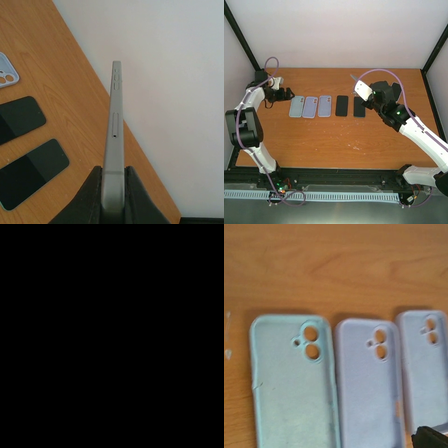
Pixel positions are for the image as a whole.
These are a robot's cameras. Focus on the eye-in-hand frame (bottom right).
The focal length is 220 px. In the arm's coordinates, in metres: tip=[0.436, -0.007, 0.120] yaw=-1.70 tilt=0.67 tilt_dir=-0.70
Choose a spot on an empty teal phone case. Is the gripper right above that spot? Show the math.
Empty teal phone case: at (294, 399)
Spot straight below the gripper: (259, 412)
Offset right in the image ≈ 0.033 m
Offset up in the image ≈ 0.011 m
Image right, in the arm's axes = (cos(yaw), sin(yaw)) = (cos(-1.70), sin(-1.70)) = (-0.129, -0.992)
Image up, in the arm's axes = (-sin(yaw), cos(yaw)) = (0.992, -0.129)
Move = offset right · image right + offset up · image up = 0.033 · (-0.129, -0.992) + 0.011 · (0.992, -0.129) = (0.007, -0.034) m
Target = tip + move = (0.436, -0.007) + (0.007, -0.034) = (0.443, -0.041) m
Distance to move = √(0.007² + (-0.034)²) = 0.035 m
Lined up (within 0.02 m)? 0.035 ≥ 0.02, so no
